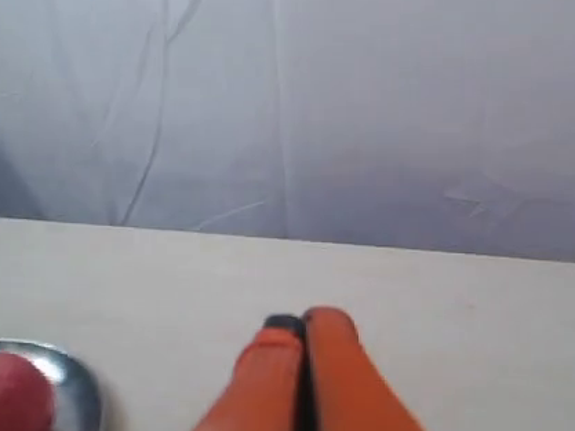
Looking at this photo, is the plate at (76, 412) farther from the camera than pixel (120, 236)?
No.

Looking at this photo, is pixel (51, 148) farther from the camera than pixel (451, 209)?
Yes.

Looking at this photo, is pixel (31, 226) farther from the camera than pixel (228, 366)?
Yes.

